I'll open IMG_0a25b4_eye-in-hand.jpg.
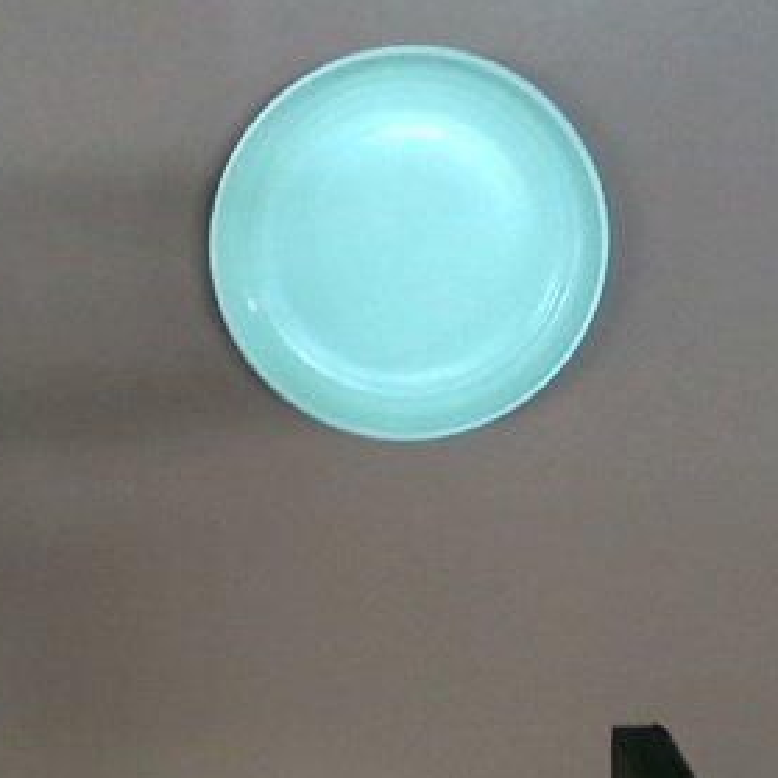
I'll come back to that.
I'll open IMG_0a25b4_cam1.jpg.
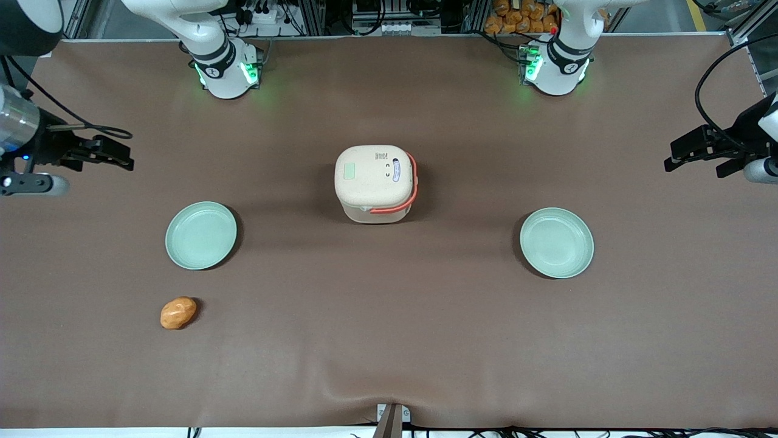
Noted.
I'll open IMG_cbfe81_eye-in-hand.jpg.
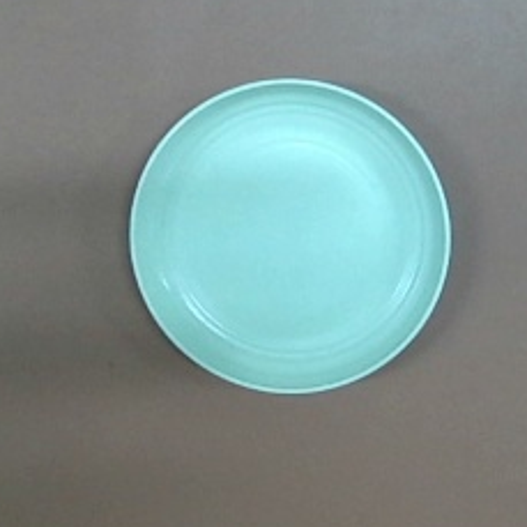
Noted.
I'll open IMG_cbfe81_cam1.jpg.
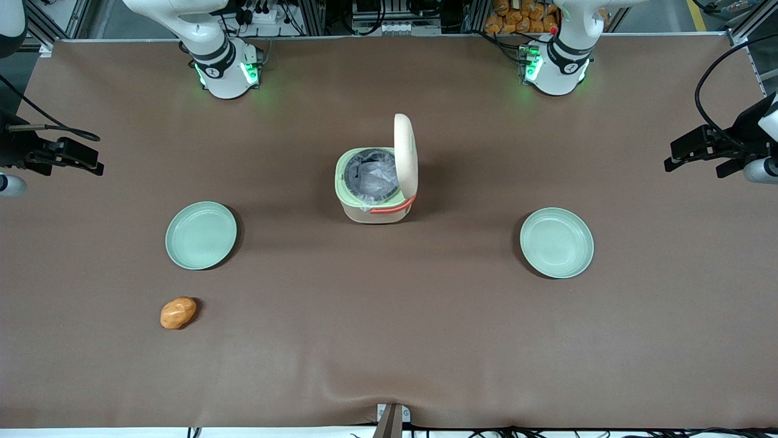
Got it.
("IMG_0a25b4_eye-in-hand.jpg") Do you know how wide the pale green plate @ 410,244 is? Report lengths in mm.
Approx. 202 mm.
